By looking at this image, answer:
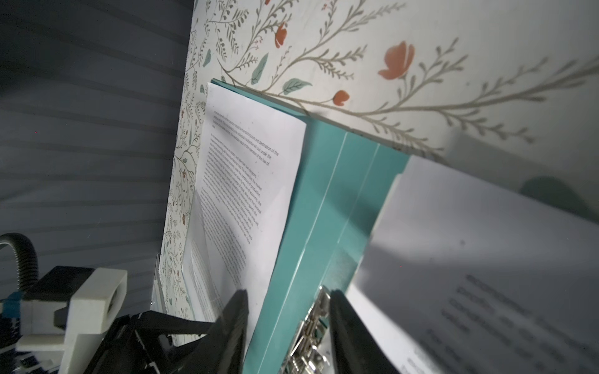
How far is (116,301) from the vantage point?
0.526 ft

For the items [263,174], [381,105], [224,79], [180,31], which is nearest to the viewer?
[381,105]

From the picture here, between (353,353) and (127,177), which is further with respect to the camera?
(127,177)

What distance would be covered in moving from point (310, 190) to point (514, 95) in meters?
0.098

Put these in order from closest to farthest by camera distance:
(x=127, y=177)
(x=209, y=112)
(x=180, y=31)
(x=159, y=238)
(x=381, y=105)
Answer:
(x=381, y=105) → (x=209, y=112) → (x=180, y=31) → (x=127, y=177) → (x=159, y=238)

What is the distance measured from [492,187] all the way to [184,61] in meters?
0.494

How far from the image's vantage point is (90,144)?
393 mm

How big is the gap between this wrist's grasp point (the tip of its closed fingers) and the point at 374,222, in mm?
55

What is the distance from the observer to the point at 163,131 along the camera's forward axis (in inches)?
17.76

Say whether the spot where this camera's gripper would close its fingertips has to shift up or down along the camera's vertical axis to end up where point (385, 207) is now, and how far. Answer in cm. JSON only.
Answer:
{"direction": "up", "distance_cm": 3.9}

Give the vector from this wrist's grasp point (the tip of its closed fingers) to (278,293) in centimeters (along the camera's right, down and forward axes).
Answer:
(-0.7, 3.0, 6.9)

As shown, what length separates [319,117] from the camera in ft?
0.445

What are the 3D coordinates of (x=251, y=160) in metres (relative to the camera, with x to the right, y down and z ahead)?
(-0.035, -0.019, 0.197)

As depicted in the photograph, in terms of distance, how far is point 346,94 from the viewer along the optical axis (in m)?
0.121

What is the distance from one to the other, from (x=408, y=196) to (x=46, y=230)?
632mm

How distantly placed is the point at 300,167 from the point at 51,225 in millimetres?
562

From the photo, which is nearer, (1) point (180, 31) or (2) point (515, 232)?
(2) point (515, 232)

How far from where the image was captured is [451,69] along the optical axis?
0.273ft

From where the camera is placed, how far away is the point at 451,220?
8.1 centimetres

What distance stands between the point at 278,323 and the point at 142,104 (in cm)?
44.3

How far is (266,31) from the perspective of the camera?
183 millimetres

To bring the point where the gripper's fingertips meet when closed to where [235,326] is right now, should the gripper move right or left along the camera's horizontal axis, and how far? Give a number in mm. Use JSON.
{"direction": "left", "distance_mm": 17}

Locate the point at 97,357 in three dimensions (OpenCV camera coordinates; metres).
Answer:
(-0.158, 0.137, 0.174)

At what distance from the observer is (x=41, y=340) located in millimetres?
135

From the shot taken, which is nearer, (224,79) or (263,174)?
(263,174)

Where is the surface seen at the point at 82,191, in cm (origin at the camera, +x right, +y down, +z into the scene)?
(-41.4, 1.7, 42.1)

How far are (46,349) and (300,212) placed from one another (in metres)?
0.185
